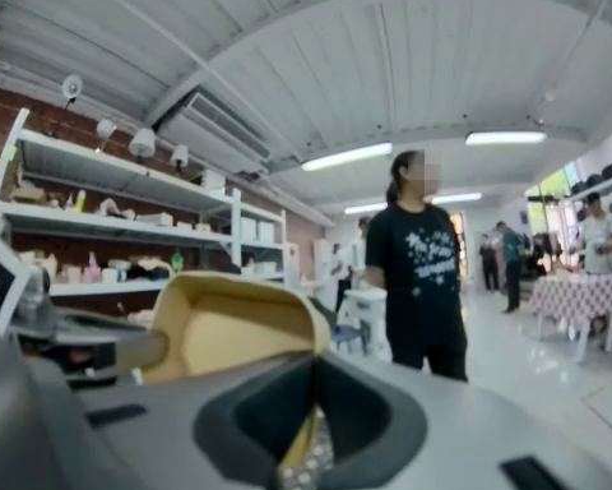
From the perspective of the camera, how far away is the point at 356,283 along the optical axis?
88.98 inches

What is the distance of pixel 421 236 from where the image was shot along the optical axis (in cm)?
71.6

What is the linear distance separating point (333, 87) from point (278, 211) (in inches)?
109.25

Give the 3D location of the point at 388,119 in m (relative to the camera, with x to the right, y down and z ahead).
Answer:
(1.037, -1.649, 2.123)

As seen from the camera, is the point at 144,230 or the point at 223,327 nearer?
the point at 223,327

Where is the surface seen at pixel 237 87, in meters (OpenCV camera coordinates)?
(-0.723, -1.633, 1.641)

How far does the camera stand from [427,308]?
2.178ft

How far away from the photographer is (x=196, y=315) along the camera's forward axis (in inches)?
7.21

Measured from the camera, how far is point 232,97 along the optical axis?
1765mm

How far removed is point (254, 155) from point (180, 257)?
1683 mm

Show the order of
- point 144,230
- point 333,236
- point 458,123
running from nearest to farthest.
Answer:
point 144,230, point 458,123, point 333,236

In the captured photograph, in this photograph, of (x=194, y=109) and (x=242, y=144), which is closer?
(x=194, y=109)

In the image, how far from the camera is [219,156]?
2312mm

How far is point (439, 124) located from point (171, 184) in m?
3.193

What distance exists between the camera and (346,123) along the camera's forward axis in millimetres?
2257

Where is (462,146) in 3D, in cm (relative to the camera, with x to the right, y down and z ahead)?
(249.2, -165.5, 236.5)

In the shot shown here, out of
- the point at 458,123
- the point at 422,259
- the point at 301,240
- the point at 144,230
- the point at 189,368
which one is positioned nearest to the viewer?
the point at 189,368

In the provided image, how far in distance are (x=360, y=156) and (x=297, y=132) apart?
91.2cm

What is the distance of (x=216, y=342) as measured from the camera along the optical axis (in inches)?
6.84

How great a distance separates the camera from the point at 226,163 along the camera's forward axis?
252.3 centimetres

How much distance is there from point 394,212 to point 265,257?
256.2 cm

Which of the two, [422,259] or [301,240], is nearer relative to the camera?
[422,259]

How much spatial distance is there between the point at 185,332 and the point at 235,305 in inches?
2.51
